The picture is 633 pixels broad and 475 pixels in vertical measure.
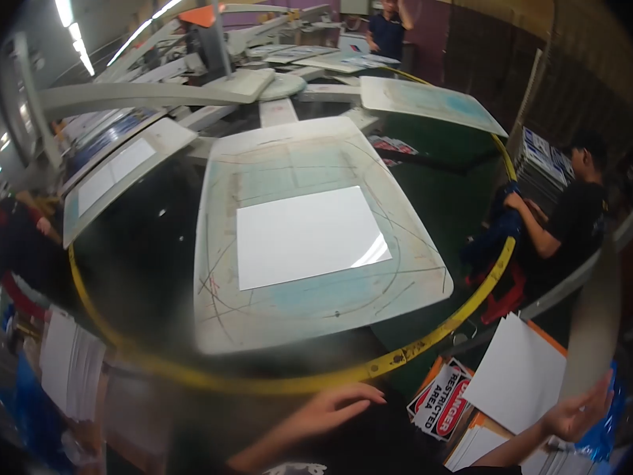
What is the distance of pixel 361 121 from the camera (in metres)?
1.049

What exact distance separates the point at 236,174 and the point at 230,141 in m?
0.249

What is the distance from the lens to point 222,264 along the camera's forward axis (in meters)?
0.559

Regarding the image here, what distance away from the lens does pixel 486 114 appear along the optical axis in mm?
1073

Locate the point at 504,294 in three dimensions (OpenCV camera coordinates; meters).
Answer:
(1.053, 0.315, 1.033)

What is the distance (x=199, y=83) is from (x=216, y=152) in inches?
51.30

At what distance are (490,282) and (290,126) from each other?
959 millimetres

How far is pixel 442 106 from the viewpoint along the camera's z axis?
1.086m

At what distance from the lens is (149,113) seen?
4.781 ft

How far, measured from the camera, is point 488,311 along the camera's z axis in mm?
1150

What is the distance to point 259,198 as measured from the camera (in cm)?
67.4

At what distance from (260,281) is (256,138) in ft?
2.114

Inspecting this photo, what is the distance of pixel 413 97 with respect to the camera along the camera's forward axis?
115.3 cm

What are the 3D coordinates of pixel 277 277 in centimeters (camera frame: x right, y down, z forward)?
(-8.5, 8.6, 51.8)

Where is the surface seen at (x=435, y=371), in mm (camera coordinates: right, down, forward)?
(592, 661, 967)

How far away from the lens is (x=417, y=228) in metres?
0.587

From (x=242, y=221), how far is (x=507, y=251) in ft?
3.041
